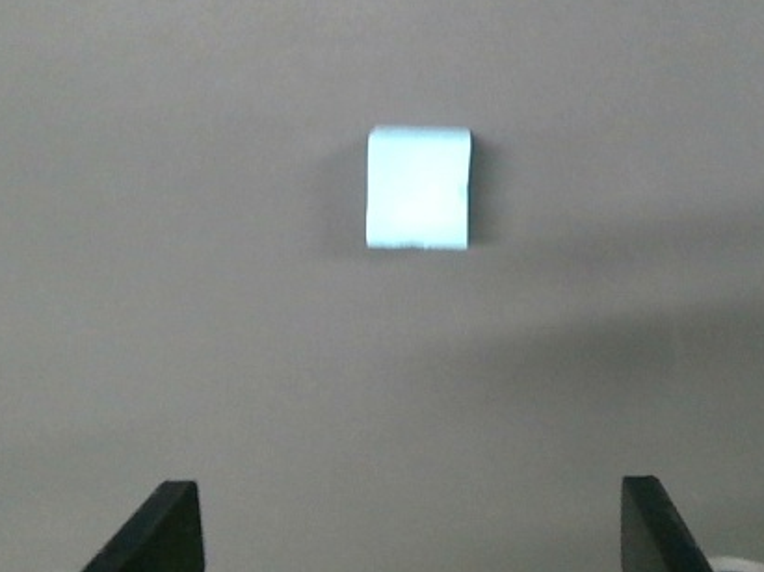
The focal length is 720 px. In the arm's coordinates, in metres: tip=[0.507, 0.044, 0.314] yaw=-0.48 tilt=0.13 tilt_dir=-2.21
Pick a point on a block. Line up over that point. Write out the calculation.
Block: pixel (417, 188)
Going straight down, the gripper lands at: (453, 244)
Error right in the picture: about -0.018 m
Error up in the picture: about 0.045 m
Picture right, in the arm's axes = (cos(yaw), sin(yaw)) = (cos(-0.48), sin(-0.48)) = (0.887, -0.462)
Picture up, in the arm's axes = (-sin(yaw), cos(yaw)) = (0.462, 0.887)
Move = error right * picture right + error up * picture up = -0.018 * (0.887, -0.462) + 0.045 * (0.462, 0.887) = (0.005, 0.048) m
New position = tip + move = (0.507, 0.044) + (0.005, 0.048) = (0.512, 0.092) m
Length of the move = sqrt(0.005^2 + 0.048^2) = 0.048 m
Lined up already (within 0.02 m)? 0.048 >= 0.02, so no
